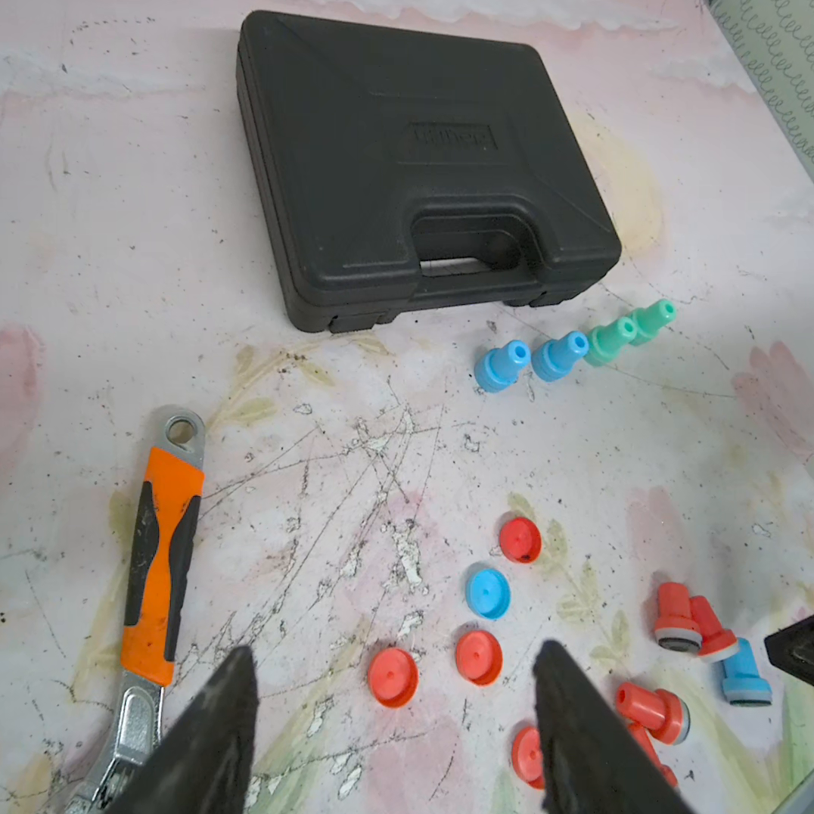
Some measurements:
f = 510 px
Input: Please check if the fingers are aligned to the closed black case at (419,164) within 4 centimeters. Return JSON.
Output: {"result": false}
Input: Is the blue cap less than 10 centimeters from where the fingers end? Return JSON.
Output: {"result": false}
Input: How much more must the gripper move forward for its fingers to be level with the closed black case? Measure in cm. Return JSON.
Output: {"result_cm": 27.4}
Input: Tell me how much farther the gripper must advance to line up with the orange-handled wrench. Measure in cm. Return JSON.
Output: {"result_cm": 11.7}
